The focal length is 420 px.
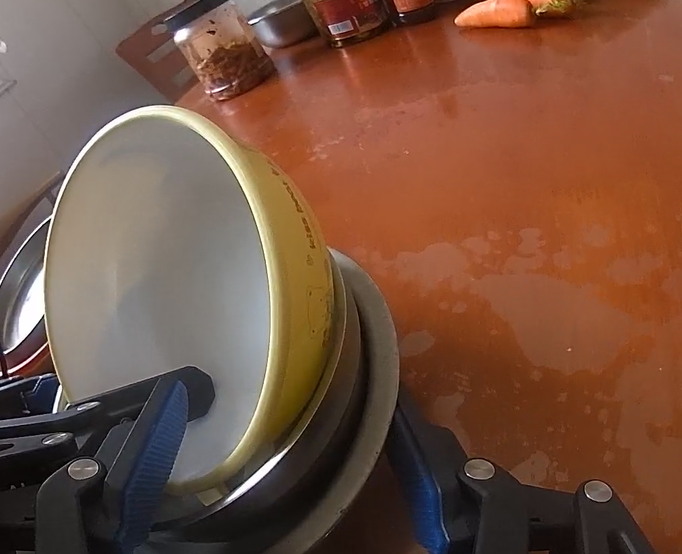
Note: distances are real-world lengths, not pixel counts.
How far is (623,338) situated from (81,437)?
0.621 ft

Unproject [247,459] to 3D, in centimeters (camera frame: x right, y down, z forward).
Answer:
(-2.1, 4.4, 9.1)

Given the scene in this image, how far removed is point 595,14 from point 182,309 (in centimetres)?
48.5

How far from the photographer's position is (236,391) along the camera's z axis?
0.131 meters

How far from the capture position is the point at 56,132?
3.261 ft

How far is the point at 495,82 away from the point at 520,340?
22.9cm

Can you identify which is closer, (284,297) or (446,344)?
(284,297)

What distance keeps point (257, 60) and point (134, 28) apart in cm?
117.5

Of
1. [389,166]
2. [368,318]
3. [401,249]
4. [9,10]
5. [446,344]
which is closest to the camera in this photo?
[368,318]

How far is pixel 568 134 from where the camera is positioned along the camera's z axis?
0.734 ft

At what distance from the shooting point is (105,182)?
5.12 inches

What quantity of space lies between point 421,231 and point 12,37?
133.6 cm

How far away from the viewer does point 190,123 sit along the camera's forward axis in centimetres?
9.8

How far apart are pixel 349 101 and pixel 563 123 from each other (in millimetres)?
194

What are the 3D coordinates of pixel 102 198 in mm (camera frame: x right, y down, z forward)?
(-86, -29, 133)

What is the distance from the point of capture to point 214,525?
9.0cm

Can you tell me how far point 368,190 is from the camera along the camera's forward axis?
0.256 metres

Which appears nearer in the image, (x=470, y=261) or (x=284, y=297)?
(x=284, y=297)

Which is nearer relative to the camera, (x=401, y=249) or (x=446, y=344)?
(x=446, y=344)

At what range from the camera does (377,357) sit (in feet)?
0.387

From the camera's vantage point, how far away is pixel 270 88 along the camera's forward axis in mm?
465

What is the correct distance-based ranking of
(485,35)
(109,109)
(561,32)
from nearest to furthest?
(561,32), (485,35), (109,109)

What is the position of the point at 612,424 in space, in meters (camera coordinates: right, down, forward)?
(0.099, 0.051, 0.120)
